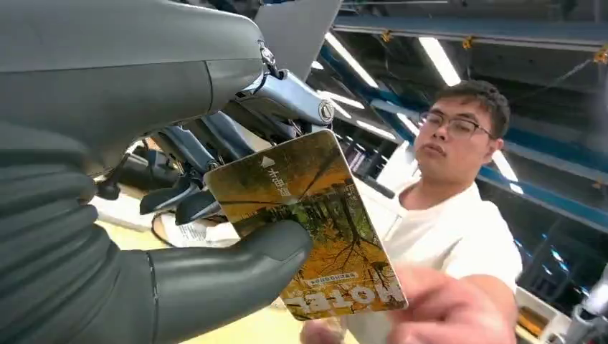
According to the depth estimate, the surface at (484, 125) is 64.5cm from the camera.
